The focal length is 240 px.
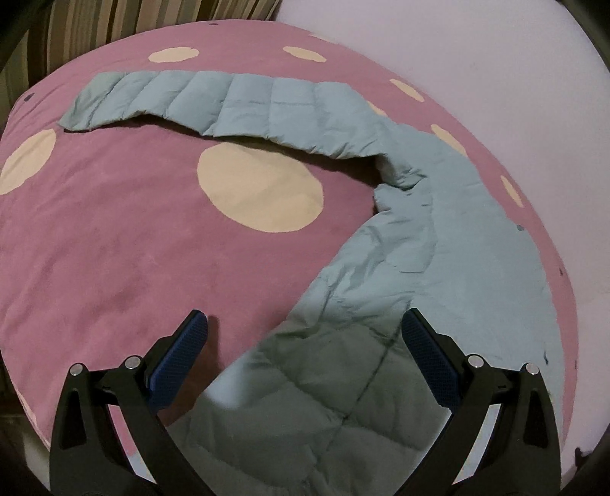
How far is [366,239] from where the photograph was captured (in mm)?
155

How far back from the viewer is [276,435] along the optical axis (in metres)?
0.087

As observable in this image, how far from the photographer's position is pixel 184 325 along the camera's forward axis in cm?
9.0

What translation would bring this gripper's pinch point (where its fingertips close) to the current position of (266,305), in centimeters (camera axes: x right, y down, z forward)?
(-2.3, -0.2, 0.3)

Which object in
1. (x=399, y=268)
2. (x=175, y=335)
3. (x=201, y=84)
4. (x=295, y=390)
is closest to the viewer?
(x=175, y=335)

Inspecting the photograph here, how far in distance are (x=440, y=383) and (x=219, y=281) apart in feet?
0.403

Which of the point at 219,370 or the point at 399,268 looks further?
the point at 399,268

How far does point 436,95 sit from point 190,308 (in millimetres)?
845

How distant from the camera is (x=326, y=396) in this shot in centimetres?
10.5

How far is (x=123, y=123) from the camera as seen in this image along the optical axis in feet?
0.510

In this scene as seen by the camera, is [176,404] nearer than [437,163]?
Yes

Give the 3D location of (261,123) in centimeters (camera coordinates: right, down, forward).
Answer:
(-4.3, -12.0, 20.0)

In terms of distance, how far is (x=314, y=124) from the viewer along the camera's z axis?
217 mm

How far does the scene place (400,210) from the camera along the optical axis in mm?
178

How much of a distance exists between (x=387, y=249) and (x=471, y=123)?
730mm

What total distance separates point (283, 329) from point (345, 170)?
16.3 cm

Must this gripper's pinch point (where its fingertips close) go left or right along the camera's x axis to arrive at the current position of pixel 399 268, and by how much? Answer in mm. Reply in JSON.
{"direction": "right", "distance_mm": 65}

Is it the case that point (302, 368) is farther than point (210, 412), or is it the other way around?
point (302, 368)

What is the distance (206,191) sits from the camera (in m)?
0.155

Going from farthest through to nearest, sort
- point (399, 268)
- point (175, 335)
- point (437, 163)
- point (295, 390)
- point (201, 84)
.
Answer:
point (437, 163)
point (201, 84)
point (399, 268)
point (295, 390)
point (175, 335)

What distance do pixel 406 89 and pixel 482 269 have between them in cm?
55.7

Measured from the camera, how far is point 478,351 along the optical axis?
5.61 inches

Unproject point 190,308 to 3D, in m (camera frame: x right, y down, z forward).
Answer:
(-0.064, 0.032, 0.117)

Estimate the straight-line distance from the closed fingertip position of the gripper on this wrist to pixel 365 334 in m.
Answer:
0.037

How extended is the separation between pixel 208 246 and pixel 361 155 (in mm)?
145

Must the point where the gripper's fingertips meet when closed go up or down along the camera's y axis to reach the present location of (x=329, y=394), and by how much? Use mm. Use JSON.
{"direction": "down", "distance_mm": 40}

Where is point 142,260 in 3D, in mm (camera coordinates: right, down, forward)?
(-98, 7, 117)
